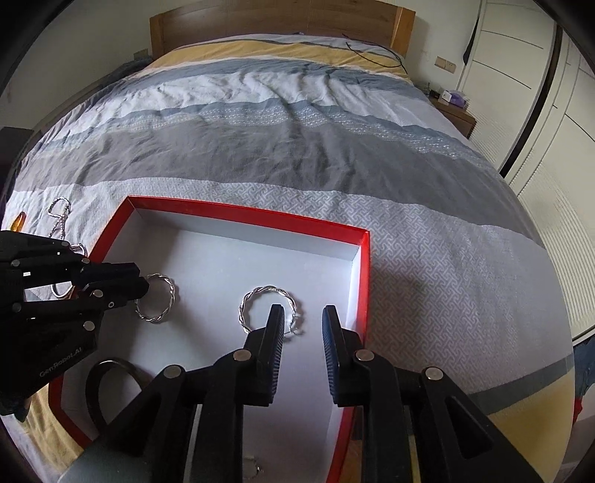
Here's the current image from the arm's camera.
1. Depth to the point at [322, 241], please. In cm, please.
Around 15.9 cm.
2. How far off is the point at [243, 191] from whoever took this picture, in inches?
Around 8.2 in.
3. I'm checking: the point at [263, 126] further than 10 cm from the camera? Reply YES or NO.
YES.
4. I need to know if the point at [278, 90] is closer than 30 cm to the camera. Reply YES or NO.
NO.
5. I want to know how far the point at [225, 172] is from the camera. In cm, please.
Around 22.3 cm.
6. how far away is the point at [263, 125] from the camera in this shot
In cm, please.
Around 29.3 cm.
